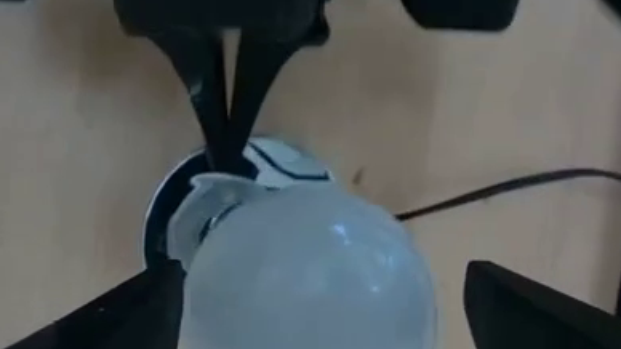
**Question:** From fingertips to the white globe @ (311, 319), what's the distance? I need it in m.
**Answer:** It's 0.011 metres.

